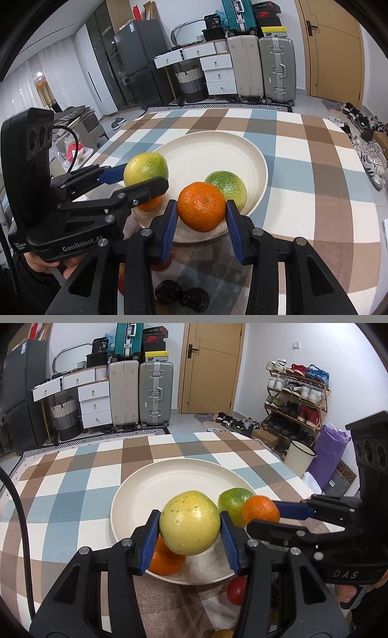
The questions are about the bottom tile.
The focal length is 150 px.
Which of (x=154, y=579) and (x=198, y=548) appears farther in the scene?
(x=154, y=579)

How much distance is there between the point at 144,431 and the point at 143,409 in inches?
10.77

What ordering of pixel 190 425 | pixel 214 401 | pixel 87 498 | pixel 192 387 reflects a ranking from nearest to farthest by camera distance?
1. pixel 87 498
2. pixel 190 425
3. pixel 192 387
4. pixel 214 401

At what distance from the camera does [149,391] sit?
142.6cm

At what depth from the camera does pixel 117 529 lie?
0.17 meters

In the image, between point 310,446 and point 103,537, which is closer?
point 103,537

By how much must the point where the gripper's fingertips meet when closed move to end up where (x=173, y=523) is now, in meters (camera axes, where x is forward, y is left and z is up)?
(-0.032, 0.011, 0.002)

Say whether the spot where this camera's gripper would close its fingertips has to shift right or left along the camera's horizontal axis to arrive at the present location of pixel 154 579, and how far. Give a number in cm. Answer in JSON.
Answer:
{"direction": "left", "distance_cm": 4.2}

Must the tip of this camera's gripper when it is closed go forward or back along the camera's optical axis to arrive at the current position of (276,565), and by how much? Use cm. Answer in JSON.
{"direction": "back", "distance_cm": 7.4}

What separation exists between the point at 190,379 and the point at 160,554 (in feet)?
7.89

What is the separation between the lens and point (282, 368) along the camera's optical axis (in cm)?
116.2

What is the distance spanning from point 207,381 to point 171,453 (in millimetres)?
2269

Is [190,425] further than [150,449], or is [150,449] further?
[190,425]

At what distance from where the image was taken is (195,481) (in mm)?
262

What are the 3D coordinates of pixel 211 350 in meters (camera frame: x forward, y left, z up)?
(1.711, -0.335, 1.963)

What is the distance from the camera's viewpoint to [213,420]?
211.6 cm

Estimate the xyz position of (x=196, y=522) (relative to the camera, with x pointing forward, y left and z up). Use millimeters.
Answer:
(97, -4, -32)

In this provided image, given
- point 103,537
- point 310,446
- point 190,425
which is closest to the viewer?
point 103,537

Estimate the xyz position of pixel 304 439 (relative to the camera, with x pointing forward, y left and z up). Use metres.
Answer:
(1.293, -1.295, 0.412)

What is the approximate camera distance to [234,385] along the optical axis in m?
2.23

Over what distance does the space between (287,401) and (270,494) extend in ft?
6.01

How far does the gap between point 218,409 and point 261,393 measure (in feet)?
2.77

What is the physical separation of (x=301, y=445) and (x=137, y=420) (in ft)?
6.00

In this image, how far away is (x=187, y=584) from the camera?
0.396ft

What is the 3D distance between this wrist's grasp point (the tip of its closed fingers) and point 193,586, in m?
0.10

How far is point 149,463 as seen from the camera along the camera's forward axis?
30.7cm

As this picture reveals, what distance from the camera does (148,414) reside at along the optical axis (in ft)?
5.26
